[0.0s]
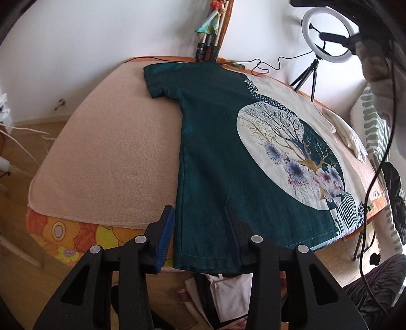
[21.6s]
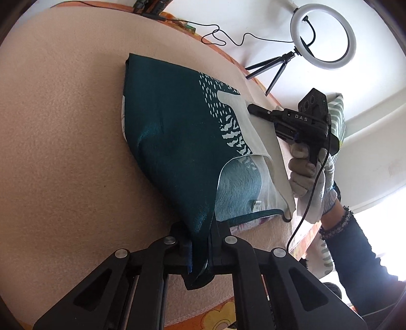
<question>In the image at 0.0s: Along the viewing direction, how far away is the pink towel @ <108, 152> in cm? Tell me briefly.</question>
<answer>I'd estimate 18.5 cm.</answer>
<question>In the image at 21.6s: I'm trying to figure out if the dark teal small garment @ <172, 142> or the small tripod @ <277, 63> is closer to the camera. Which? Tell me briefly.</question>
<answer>the dark teal small garment</answer>
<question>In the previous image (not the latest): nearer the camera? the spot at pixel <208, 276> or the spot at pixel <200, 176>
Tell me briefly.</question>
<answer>The spot at pixel <200, 176>, it seems.</answer>
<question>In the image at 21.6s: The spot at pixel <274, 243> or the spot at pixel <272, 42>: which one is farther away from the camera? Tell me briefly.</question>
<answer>the spot at pixel <272, 42></answer>
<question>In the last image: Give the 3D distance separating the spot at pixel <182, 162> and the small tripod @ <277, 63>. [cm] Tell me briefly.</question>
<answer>Roughly 51.3 cm.</answer>
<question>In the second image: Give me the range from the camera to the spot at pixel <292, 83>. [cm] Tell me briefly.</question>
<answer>Approximately 60.2 cm.</answer>
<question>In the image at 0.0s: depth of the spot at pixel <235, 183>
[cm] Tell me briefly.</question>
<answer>18.5 cm or so.</answer>
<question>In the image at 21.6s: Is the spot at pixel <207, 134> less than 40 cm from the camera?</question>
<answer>yep</answer>
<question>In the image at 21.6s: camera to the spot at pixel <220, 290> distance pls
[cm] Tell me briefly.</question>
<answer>Approximately 11.4 cm.</answer>
